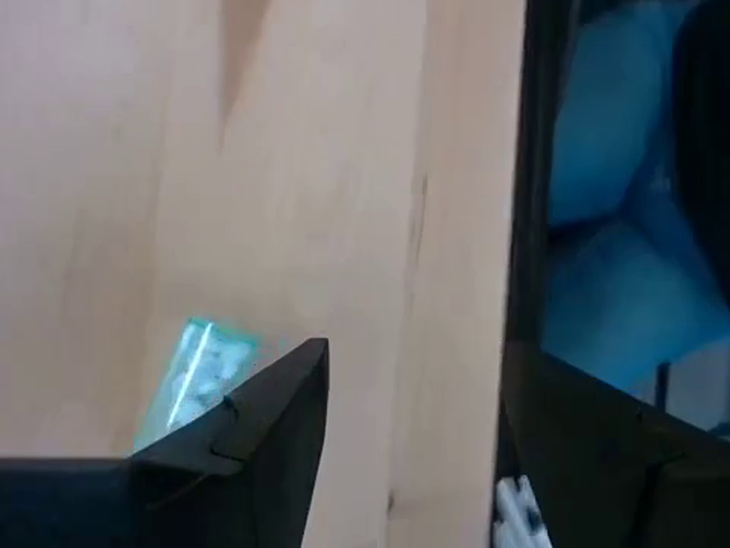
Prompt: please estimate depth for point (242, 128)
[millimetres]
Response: 162 millimetres.

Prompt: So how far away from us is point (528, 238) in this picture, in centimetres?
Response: 22.2 centimetres.

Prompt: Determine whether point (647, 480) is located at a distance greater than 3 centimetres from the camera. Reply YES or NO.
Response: YES.

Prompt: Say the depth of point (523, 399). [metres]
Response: 0.093 metres.

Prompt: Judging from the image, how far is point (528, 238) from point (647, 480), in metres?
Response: 0.172 metres.

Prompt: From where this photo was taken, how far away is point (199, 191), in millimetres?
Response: 156 millimetres.

